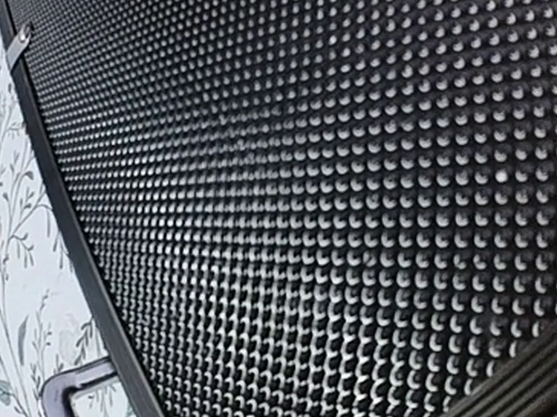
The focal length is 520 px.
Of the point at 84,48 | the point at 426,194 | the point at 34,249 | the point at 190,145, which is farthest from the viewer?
the point at 34,249

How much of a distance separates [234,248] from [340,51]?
3.0 centimetres

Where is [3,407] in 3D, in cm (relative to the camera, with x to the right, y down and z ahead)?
(-15.7, 11.6, 25.7)

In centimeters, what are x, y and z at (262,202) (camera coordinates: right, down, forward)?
(-0.2, -0.1, 6.9)

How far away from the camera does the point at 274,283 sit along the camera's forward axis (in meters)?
0.066

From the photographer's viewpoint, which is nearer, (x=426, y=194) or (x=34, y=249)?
(x=426, y=194)

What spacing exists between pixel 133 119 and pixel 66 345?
6.37 inches

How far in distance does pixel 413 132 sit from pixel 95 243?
0.064 metres

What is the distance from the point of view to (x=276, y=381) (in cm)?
6.3

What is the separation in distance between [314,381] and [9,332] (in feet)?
0.834

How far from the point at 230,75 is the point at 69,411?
0.075m

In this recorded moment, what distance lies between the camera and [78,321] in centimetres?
21.0

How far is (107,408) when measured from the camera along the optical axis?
0.190 metres

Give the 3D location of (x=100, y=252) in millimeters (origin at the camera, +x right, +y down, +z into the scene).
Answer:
(-33, 8, 93)

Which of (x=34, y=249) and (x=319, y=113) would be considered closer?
(x=319, y=113)

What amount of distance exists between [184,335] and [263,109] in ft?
0.114

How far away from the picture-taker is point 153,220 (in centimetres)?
8.3

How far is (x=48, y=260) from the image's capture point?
9.18 inches

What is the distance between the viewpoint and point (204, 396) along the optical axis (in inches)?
2.79

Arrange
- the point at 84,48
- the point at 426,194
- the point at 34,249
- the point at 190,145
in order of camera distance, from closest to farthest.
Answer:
1. the point at 426,194
2. the point at 190,145
3. the point at 84,48
4. the point at 34,249

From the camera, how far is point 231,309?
0.070 metres

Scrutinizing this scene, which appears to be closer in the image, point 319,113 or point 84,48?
point 319,113

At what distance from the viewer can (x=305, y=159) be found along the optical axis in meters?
0.065
